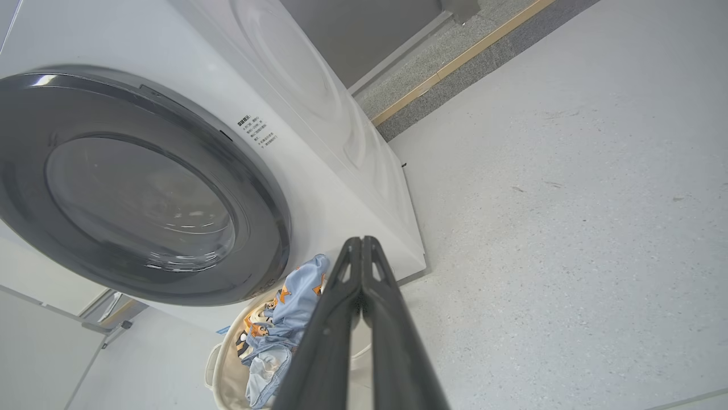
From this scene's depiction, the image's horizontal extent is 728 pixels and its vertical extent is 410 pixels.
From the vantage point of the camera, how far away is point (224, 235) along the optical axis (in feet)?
1.784

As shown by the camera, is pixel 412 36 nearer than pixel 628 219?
No

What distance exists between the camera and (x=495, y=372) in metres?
0.438

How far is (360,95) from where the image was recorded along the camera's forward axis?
1.248m

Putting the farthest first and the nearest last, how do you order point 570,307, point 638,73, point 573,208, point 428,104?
point 428,104 → point 638,73 → point 573,208 → point 570,307

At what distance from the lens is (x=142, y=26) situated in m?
0.301

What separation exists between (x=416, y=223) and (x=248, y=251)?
387 millimetres

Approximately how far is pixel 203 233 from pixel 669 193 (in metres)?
0.825

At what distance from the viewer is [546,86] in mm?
765

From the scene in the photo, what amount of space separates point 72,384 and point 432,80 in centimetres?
257.6

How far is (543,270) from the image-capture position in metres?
0.488

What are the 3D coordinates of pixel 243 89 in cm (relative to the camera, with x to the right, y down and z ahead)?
(-14.9, -14.4, 35.1)

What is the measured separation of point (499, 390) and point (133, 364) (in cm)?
180.3

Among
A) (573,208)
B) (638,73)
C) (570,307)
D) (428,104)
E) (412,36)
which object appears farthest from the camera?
(412,36)

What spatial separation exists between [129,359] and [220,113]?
1857mm

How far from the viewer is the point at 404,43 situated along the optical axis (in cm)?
120.9

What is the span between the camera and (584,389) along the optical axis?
0.359 metres

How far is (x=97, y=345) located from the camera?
5.834 ft

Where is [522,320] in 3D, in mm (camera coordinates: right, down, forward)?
(266, 194, 460)

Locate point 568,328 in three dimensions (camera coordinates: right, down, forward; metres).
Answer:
(0.312, 0.188, 0.414)

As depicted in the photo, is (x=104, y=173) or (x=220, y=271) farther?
(x=220, y=271)

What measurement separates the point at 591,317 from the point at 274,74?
597 millimetres

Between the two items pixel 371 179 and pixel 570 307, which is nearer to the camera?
pixel 570 307
